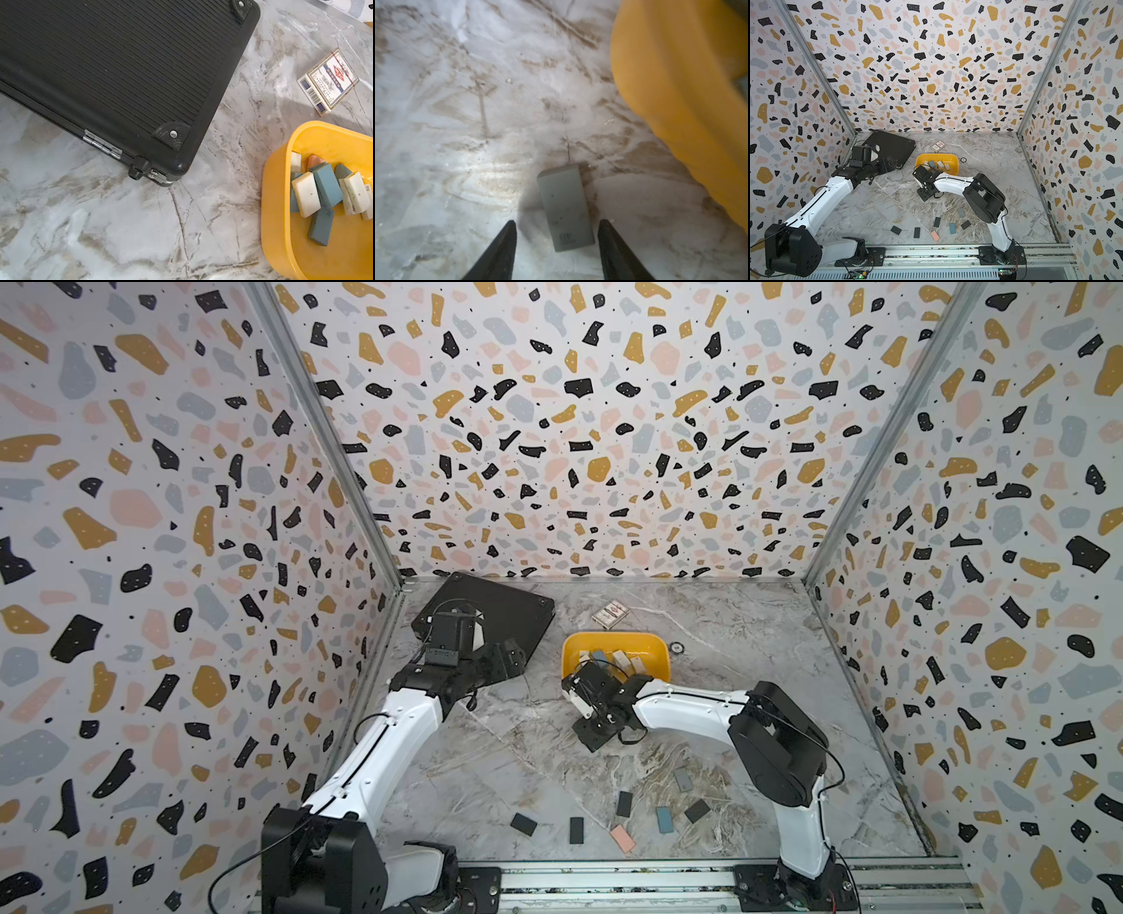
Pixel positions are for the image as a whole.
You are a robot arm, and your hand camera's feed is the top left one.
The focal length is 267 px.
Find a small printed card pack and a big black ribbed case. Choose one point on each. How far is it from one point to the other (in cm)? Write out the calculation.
Small printed card pack: at (328, 80), depth ≈ 36.7 cm
Big black ribbed case: at (57, 38), depth ≈ 19.7 cm
Offset across the image ≈ 27.3 cm
Depth offset = 36.7 - 19.7 = 17.0 cm
Distance = √(offset across the image² + depth offset²) = √(27.3² + 17.0²) = 32.2 cm
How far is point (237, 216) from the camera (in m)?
0.293
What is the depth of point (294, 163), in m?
0.319
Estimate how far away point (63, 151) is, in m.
0.237
